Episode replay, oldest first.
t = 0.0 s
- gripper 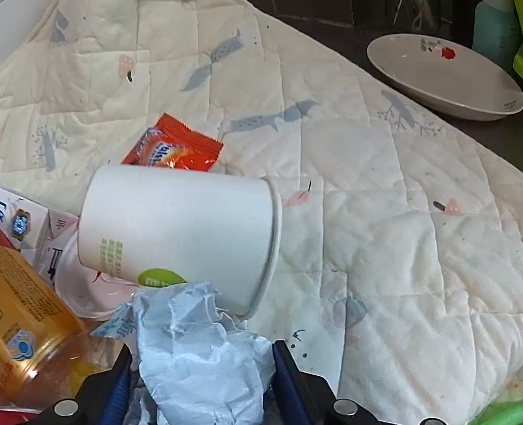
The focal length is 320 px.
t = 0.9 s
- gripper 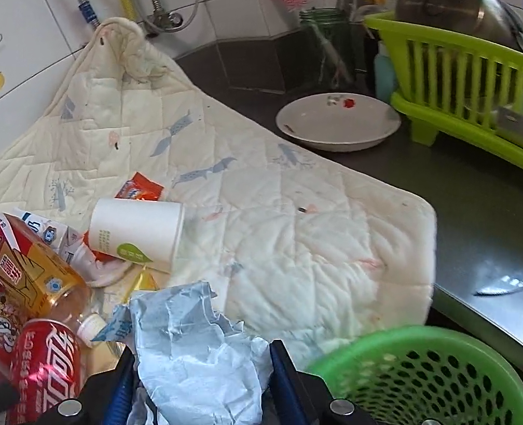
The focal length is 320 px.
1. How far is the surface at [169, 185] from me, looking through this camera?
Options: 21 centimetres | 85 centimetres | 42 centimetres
42 centimetres
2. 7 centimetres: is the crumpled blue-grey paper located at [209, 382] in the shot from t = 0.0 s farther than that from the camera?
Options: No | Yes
Yes
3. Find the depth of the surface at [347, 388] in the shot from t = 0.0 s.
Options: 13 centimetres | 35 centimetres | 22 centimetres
13 centimetres
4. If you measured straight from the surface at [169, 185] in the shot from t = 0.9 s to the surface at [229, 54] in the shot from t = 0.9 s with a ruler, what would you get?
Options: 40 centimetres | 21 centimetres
40 centimetres
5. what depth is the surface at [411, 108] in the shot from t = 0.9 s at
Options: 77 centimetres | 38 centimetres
38 centimetres
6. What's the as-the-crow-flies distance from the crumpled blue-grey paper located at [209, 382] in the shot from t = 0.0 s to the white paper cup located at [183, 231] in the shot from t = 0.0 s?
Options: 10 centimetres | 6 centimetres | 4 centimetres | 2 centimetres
6 centimetres
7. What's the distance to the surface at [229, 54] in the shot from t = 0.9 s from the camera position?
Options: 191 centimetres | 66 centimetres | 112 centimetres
66 centimetres
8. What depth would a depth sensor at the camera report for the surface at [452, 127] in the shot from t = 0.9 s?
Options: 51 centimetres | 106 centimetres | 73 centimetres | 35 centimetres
35 centimetres
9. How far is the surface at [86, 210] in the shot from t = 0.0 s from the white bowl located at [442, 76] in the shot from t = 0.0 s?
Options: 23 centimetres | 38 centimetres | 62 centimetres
38 centimetres
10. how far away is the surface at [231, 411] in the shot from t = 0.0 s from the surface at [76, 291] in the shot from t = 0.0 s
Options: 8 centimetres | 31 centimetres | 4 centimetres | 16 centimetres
16 centimetres
